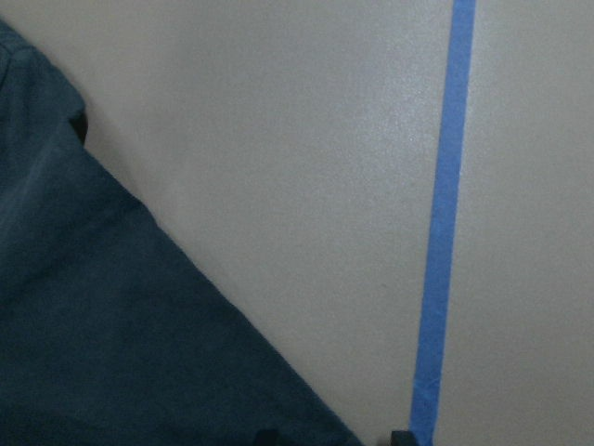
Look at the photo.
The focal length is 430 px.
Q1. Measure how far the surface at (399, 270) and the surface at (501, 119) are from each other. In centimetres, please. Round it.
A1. I'd say 8 centimetres.

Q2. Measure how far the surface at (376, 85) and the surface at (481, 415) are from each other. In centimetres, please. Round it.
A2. I'd say 14 centimetres.

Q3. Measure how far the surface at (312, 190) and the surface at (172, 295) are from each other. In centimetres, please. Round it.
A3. I'd say 7 centimetres.

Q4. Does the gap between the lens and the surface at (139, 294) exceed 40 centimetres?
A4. No

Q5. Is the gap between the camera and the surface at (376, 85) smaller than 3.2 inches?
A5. No

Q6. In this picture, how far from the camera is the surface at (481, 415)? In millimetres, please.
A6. I'd estimate 158 millimetres.

